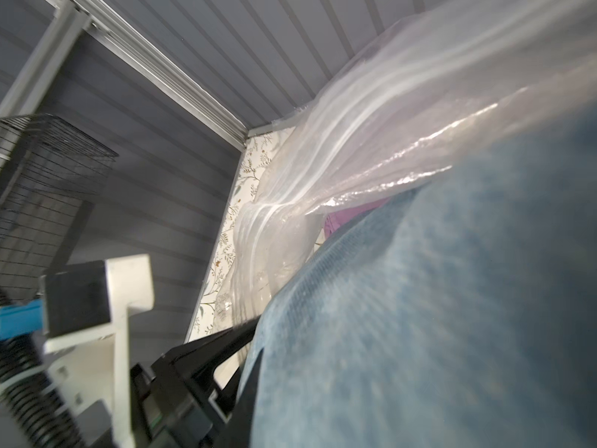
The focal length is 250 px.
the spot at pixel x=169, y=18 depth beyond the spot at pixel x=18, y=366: 35 cm
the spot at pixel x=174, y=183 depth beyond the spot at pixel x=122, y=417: 44 cm
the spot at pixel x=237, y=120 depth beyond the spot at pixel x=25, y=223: 28 cm
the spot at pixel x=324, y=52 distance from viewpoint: 43 cm
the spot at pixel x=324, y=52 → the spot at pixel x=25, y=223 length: 54 cm
